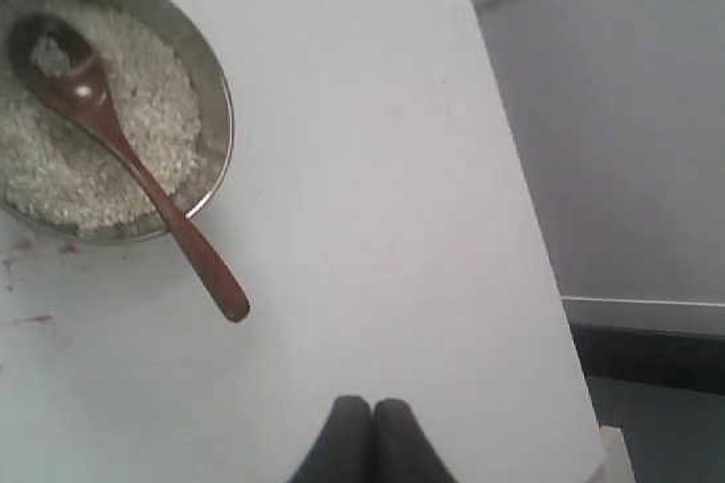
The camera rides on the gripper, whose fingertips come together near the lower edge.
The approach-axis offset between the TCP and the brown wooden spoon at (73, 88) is 10.0 inches.
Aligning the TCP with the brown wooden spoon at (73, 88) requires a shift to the left.
